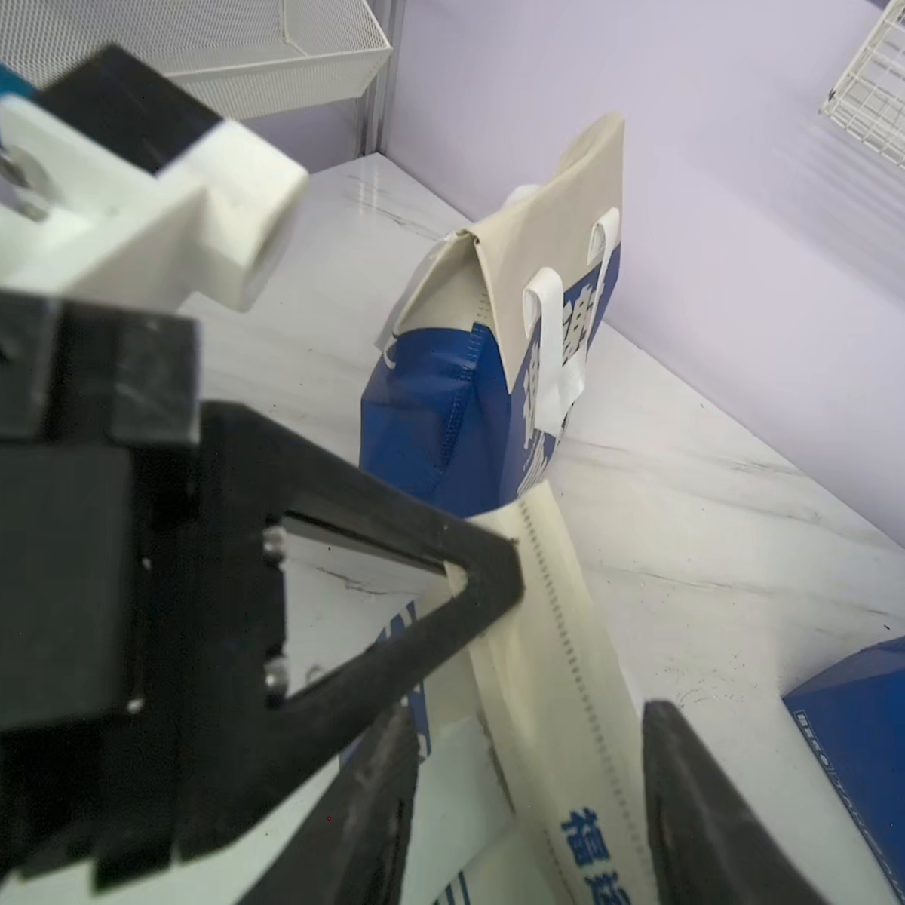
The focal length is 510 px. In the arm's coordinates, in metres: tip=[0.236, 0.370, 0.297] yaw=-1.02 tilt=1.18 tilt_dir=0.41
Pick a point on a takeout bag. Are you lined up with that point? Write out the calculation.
Takeout bag: at (554, 627)
Going straight down, the gripper lands at: (469, 775)
Gap right in the picture ~ 0.013 m
Gap up in the picture ~ 0.026 m
Picture right, in the arm's axes = (cos(yaw), sin(yaw)) = (cos(-1.02), sin(-1.02)) = (0.523, -0.852)
Picture up, in the arm's axes = (-sin(yaw), cos(yaw)) = (0.852, 0.523)
Move = gap right * picture right + gap up * picture up = 0.013 * (0.523, -0.852) + 0.026 * (0.852, 0.523) = (0.029, 0.003) m
Target = tip + move = (0.236, 0.370) + (0.029, 0.003) = (0.265, 0.373) m
Distance to move = sqrt(0.029**2 + 0.003**2) = 0.029 m
Lined up (within 0.02 m)? 0.029 >= 0.02, so no
